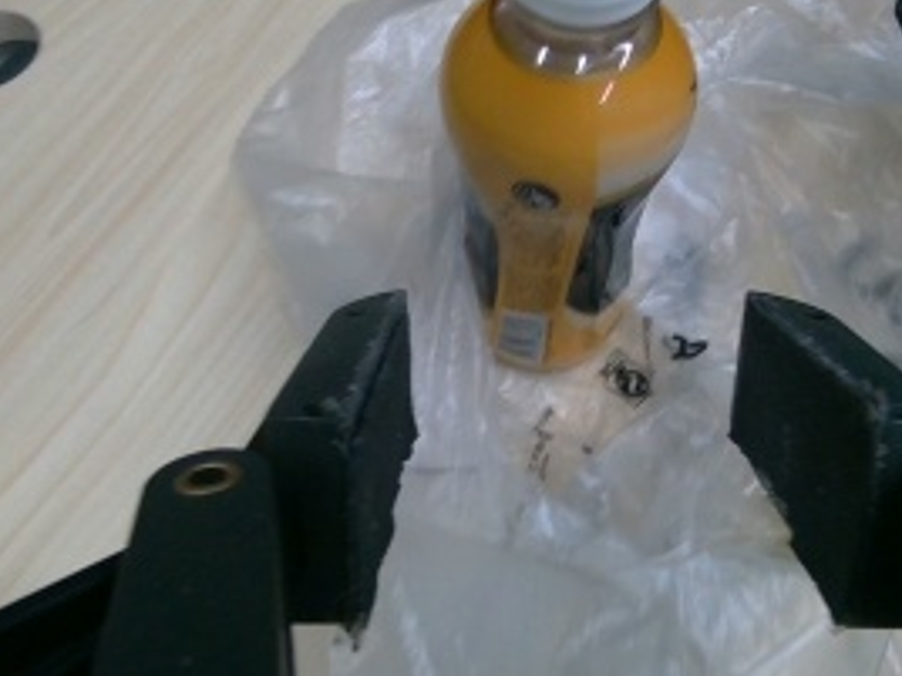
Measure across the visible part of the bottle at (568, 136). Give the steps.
Actual size ~ 5.2 cm
Opposite edges: (452, 136), (684, 136)
Size in the image = 684 - 452 = 232 px
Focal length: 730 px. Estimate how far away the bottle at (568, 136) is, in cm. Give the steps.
Distance from the camera = focal length * actual size / size in the image = 730 * 5.2 / 232 = 16.4 cm
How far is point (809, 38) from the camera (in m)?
0.305
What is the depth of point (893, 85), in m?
0.308
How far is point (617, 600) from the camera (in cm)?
23.3
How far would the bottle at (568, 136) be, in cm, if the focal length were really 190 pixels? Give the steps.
Distance from the camera = focal length * actual size / size in the image = 190 * 5.2 / 232 = 4.3 cm
